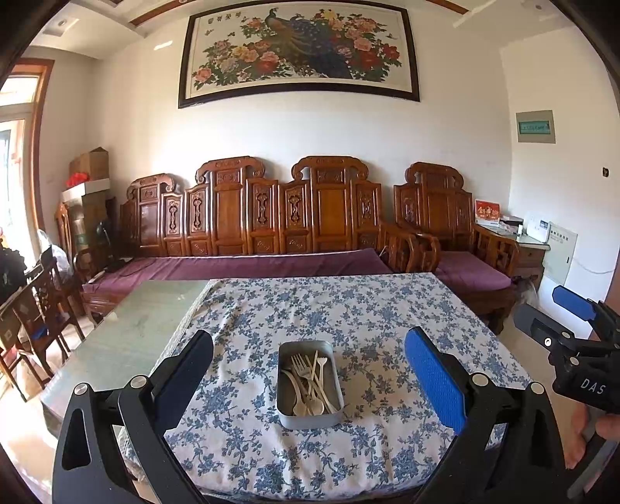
Tell me the distance from the viewpoint to the tablecloth at <348, 310>.
A. 136.6 cm
B. 75.8 cm
B

the depth at the tin at <310, 420>?
A. 36.1 cm
B. 10.5 cm
C. 67.0 cm
D. 19.4 cm
A

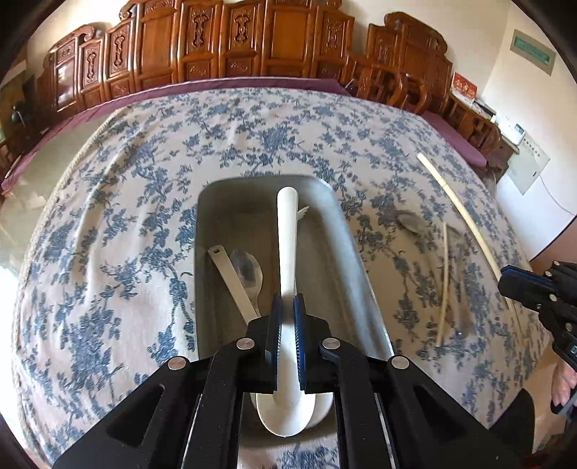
Tell me the distance from the viewpoint to the surface at <154, 322>.
A. 64.9 cm
B. 32.6 cm
C. 16.4 cm
D. 8.2 cm
C

the depth at the grey tray at <346, 231>?
A. 18.0 cm
B. 11.8 cm
A

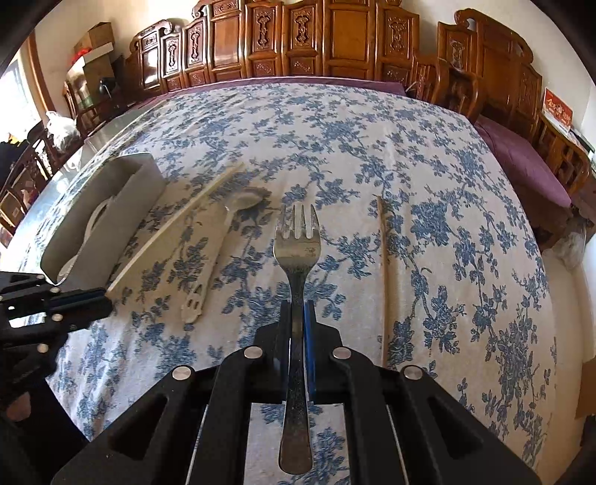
Tell me the distance from the viewpoint to the surface at <407, 426>.
A. 4.9 cm
B. 8.4 cm
A

the depth at the flowered tablecloth at <373, 149>?
A. 18.3 cm
B. 29.5 cm
B

